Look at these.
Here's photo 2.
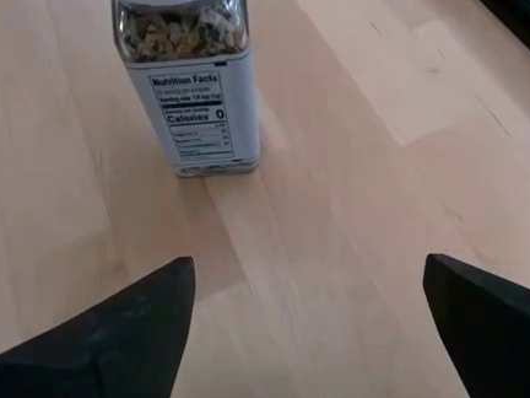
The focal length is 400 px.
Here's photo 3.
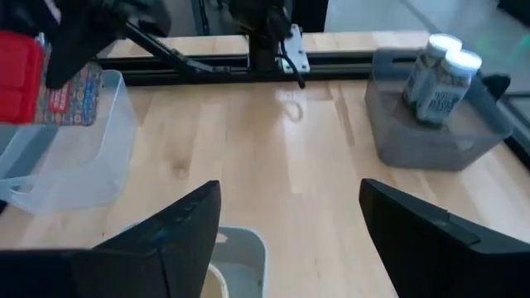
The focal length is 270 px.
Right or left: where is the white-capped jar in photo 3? right
